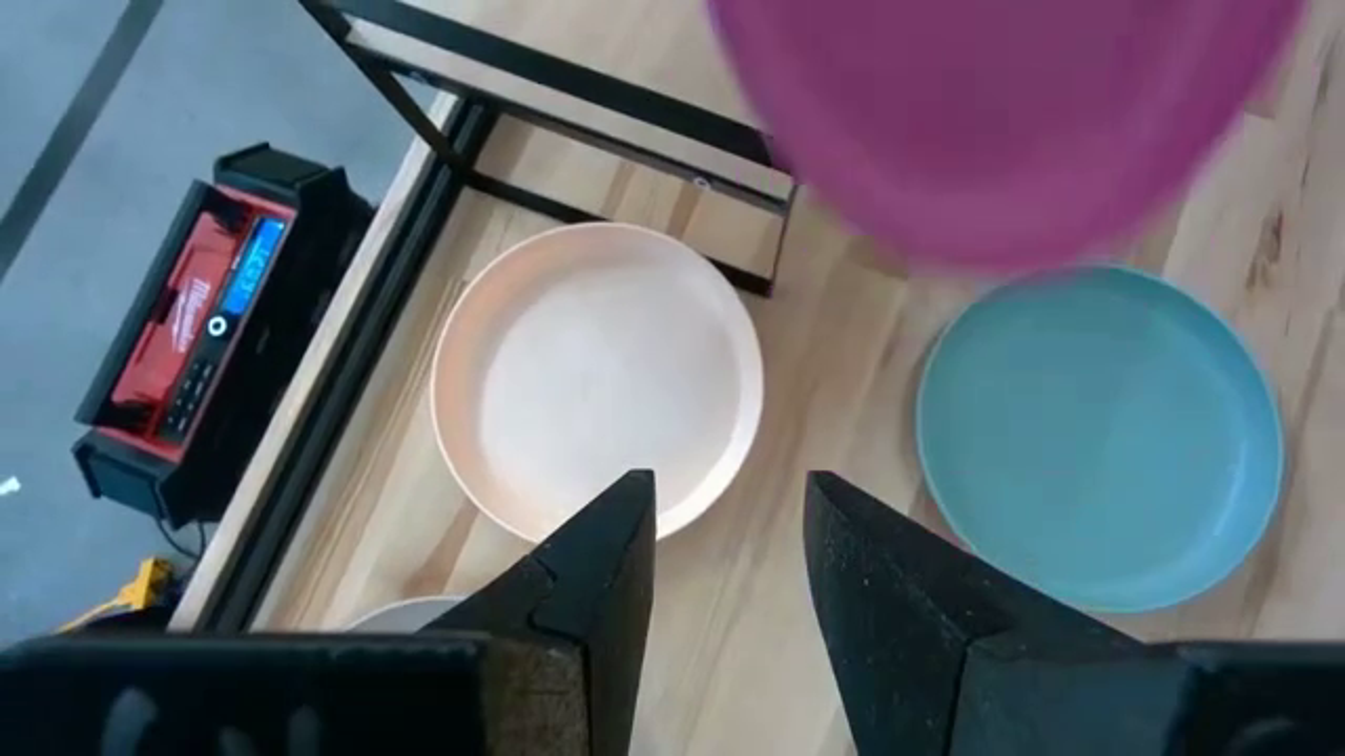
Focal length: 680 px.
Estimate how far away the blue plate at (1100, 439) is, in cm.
34.3
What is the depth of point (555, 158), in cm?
42.7
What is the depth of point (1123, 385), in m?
0.379
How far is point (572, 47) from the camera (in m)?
0.439
